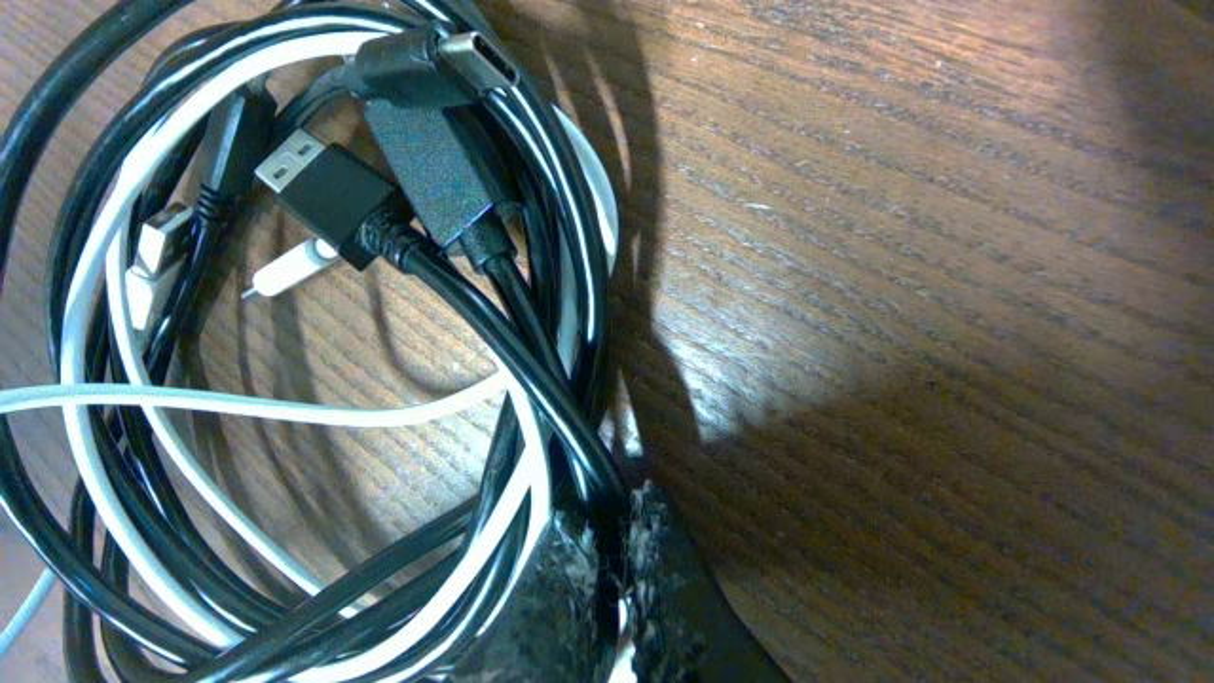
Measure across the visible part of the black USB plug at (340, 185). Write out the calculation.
Actual size ≈ 1.4 cm
Endpoints: (307, 224), (362, 161)
Size in pixels = √((362 − 307)² + (224 − 161)²) = 84 px
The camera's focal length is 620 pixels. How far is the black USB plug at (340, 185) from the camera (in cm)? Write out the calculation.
Distance from the camera = focal length × actual size / size in pixels = 620 × 1.4 / 84 = 10.3 cm
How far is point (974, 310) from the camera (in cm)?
7.9
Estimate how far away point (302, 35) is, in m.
0.10
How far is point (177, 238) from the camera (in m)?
0.12
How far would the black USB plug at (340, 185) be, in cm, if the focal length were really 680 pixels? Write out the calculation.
Distance from the camera = focal length × actual size / size in pixels = 680 × 1.4 / 84 = 11.3 cm
